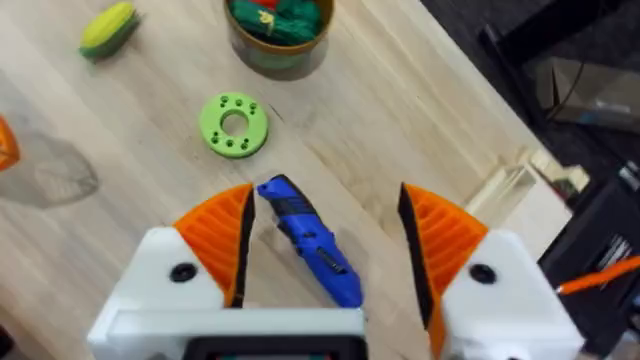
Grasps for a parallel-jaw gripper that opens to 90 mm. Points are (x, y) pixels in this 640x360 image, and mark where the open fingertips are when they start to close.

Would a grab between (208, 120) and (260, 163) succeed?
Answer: No

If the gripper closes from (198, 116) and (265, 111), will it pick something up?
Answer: Yes

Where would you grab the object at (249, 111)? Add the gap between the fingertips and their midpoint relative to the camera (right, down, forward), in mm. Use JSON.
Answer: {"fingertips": [[194, 126], [231, 127]], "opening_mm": 49, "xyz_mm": [-150, -64, 495]}

